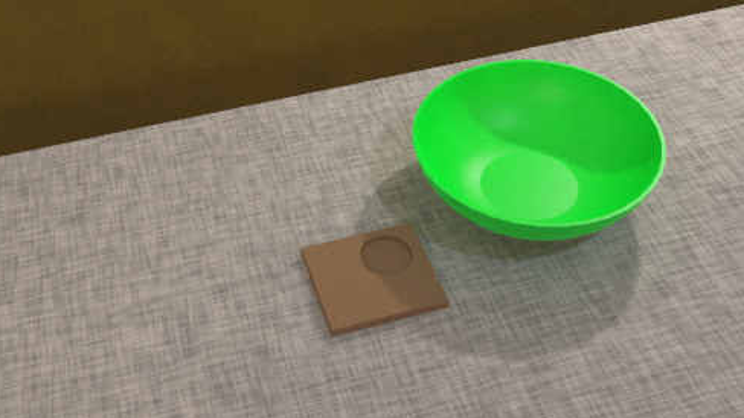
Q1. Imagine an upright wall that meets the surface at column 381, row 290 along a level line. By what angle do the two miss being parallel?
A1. Approx. 90°

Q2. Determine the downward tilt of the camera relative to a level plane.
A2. Approx. 46°

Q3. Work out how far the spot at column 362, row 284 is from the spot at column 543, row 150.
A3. Approx. 21.0 centimetres

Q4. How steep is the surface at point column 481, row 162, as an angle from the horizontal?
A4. Approx. 9°

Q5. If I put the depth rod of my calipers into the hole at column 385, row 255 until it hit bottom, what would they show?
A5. Approx. 0.5 centimetres

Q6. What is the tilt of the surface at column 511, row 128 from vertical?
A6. Approx. 56°

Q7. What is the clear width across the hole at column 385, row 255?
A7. Approx. 4.0 centimetres

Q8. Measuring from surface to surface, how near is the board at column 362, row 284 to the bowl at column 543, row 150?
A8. Approx. 3.2 centimetres

